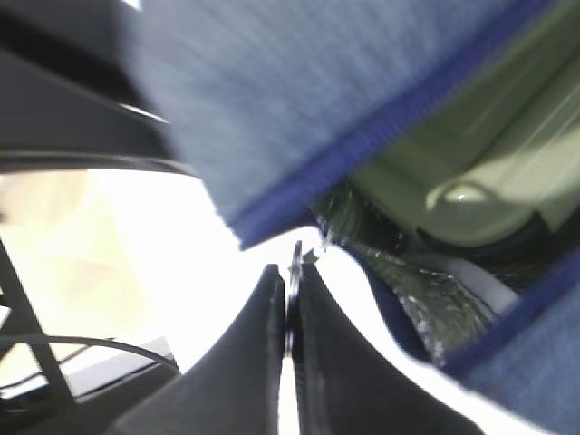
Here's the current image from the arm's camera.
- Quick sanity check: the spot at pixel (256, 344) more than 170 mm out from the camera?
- Nope
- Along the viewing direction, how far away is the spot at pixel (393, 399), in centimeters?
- 6.3 cm
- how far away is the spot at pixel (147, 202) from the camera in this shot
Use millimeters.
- 344 mm
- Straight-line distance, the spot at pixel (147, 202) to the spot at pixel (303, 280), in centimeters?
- 26.6 cm
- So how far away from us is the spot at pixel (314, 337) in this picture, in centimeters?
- 8.2 cm
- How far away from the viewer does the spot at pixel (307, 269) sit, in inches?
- 4.4 in
